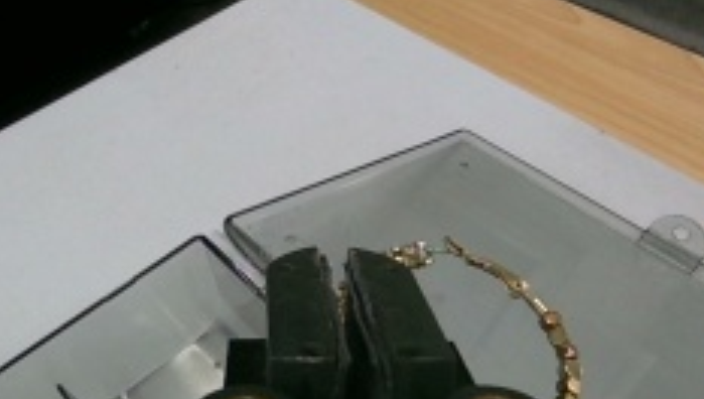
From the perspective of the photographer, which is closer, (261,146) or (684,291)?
(684,291)

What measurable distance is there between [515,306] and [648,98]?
0.153m

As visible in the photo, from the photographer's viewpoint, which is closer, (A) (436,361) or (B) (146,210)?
(A) (436,361)

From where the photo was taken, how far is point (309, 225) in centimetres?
22.2

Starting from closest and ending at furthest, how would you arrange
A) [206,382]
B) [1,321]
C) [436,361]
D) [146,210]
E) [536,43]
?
1. [436,361]
2. [206,382]
3. [1,321]
4. [146,210]
5. [536,43]

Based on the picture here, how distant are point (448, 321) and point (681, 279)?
0.078 meters

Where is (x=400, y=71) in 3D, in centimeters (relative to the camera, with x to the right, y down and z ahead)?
(2.1, -6.0, 32.0)

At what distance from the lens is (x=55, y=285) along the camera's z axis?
24.4 centimetres

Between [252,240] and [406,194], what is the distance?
0.268ft

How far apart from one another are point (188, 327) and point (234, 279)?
3.6cm

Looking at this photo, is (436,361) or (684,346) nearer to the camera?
(436,361)

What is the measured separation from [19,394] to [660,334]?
19.6 centimetres

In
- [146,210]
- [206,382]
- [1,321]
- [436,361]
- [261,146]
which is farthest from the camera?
[261,146]

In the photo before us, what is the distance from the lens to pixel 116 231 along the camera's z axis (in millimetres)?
262

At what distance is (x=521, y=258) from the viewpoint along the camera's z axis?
23.8 centimetres

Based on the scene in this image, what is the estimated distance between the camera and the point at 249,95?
0.316 metres

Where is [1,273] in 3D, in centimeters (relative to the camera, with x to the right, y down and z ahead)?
(-14.2, 2.9, 25.0)

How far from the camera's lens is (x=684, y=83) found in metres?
0.331

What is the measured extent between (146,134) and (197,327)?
122 millimetres

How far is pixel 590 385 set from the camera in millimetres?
204

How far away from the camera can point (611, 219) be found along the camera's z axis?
0.247 meters

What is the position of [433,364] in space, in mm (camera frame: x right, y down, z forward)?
(9, 19, 77)

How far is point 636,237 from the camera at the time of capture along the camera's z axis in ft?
0.789
